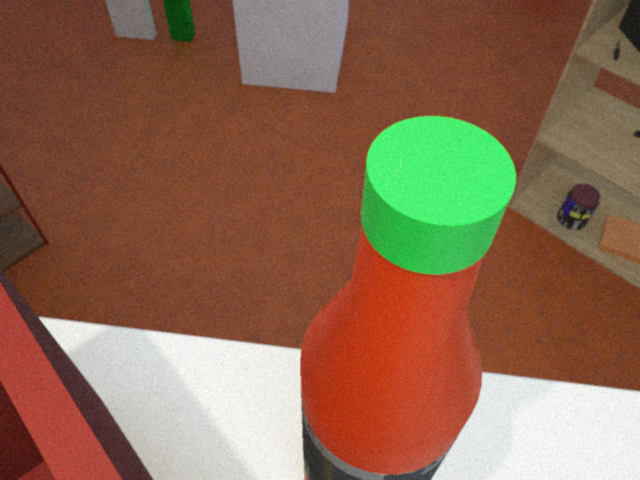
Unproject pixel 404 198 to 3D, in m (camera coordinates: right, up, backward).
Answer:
(0.016, 0.008, -0.115)

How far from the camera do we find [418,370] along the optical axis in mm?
158

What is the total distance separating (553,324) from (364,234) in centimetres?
136.0

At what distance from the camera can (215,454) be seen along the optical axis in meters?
0.31

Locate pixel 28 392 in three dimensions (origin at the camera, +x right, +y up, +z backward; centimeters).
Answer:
(-7.6, -4.0, -15.4)

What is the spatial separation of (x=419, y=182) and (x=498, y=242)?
145.7cm

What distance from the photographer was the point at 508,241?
151.0 centimetres

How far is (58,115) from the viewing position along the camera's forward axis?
1764 mm

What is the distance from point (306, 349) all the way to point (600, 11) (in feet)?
3.96

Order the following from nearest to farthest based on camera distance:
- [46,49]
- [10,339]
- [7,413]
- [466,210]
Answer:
[466,210]
[10,339]
[7,413]
[46,49]

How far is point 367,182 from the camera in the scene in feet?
0.40

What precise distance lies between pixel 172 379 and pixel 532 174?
140.9 centimetres

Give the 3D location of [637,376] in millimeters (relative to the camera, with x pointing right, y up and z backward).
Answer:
(696, -299, -1298)

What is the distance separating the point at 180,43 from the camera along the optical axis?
1977 millimetres

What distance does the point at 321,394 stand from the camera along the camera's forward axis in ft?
0.59

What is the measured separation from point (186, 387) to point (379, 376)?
200 millimetres

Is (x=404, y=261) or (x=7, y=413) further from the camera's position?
(x=7, y=413)

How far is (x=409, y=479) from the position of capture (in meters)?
0.20

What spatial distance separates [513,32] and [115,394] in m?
2.04

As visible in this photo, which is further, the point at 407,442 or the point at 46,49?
the point at 46,49

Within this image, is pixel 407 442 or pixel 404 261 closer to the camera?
pixel 404 261

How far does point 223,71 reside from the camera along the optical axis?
189.4 centimetres

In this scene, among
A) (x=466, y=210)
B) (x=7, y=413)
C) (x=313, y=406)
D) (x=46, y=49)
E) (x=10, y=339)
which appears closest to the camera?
(x=466, y=210)
